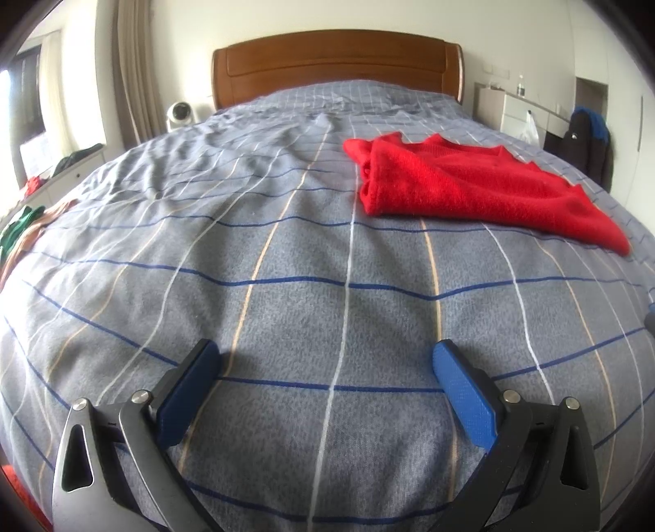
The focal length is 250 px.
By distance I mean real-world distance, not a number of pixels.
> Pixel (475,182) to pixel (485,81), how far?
Just about 2048 mm.
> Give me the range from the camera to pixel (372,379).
81 mm or so.
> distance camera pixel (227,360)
Approximately 90 mm.
